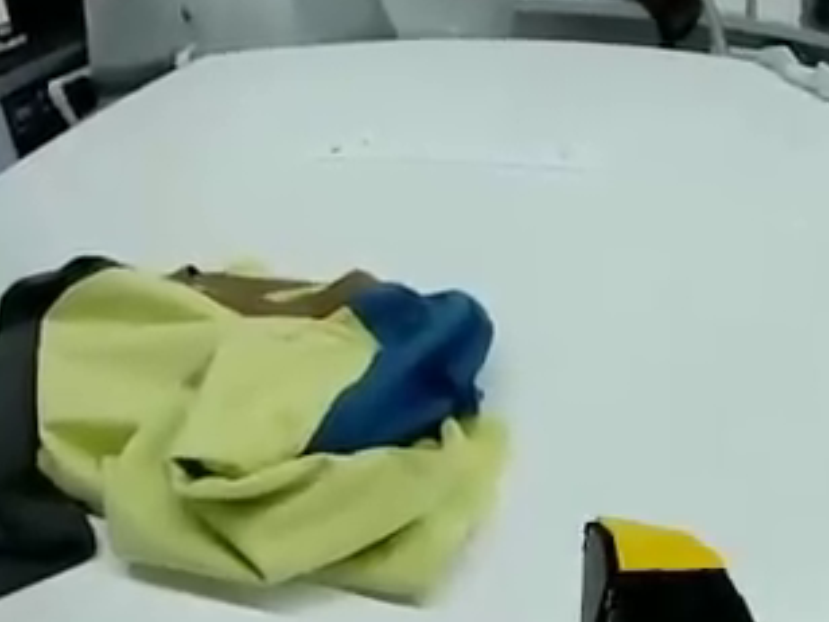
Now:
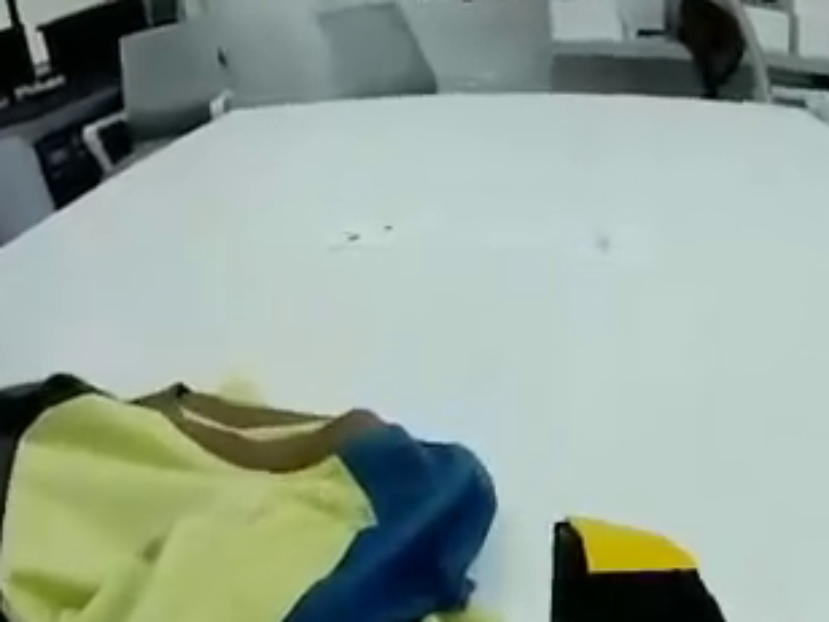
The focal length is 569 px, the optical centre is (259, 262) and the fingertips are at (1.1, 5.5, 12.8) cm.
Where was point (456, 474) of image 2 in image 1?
[454, 311]
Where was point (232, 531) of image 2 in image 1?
[269, 351]
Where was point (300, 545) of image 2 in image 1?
[328, 362]
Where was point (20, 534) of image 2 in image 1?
[54, 393]
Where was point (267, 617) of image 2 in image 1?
[310, 415]
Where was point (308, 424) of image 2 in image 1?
[313, 287]
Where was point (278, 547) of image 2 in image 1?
[310, 364]
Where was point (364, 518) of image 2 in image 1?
[378, 347]
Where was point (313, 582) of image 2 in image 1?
[345, 386]
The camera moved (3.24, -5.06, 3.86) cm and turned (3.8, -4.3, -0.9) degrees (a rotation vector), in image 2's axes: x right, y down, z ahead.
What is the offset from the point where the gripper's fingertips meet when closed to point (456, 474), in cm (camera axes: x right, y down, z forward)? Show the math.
Same point in image 1: (454, 311)
Lens distortion: too large to triangulate
Estimated depth ≈ 22.1 cm
Right of the camera ≈ 8.4 cm
Down from the camera ≈ 9.1 cm
From the fingertips = (right, down, depth) - fingertips = (8.4, 9.1, 22.1) - (1.1, 5.5, 12.8) = (7.3, 3.6, 9.3) cm
Would the fingertips close on that exact spot? no
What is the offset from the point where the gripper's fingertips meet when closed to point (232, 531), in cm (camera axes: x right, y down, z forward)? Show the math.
Same point in image 1: (269, 351)
Lens distortion: too large to triangulate
Estimated depth ≈ 20.3 cm
Right of the camera ≈ -1.0 cm
Down from the camera ≈ 10.5 cm
From the fingertips = (right, down, depth) - fingertips = (-1.0, 10.5, 20.3) - (1.1, 5.5, 12.8) = (-2.1, 5.0, 7.5) cm
Would the fingertips close on that exact spot? no
